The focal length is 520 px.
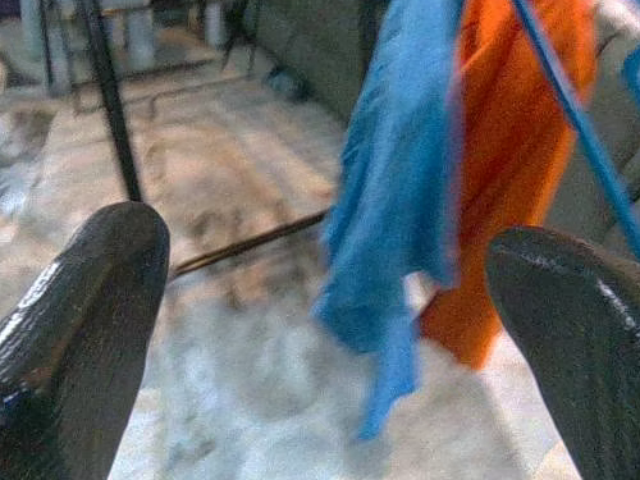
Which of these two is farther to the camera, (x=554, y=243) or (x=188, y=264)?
(x=188, y=264)

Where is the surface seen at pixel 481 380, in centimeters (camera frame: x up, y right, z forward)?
(-26.9, 31.1, 102.5)

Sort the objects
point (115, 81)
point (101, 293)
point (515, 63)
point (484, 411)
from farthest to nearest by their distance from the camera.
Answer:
point (484, 411) → point (115, 81) → point (515, 63) → point (101, 293)

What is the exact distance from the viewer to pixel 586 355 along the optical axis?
0.076m

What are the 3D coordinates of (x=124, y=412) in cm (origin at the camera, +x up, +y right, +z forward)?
(-2.8, -3.2, 8.7)

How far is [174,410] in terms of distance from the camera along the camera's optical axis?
2.898ft

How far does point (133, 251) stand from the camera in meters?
0.082

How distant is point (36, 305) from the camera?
65 millimetres

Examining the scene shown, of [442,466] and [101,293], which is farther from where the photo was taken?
[442,466]

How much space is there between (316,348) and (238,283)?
213 mm

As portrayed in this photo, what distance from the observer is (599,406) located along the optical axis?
0.073 metres

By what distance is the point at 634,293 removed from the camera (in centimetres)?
7.1

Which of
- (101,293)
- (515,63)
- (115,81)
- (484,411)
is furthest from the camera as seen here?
(484,411)

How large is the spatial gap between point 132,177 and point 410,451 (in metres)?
0.664

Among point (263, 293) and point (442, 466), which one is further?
point (263, 293)

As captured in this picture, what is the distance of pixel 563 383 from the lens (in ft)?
0.270

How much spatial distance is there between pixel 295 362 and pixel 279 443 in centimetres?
15.0

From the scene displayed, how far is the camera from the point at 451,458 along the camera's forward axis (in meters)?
0.911

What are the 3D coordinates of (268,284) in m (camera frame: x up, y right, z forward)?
(-0.093, -0.106, 1.093)

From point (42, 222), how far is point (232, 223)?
407 millimetres

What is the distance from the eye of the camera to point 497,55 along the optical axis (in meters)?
0.625

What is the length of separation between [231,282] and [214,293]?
0.145 ft

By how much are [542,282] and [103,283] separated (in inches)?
2.71
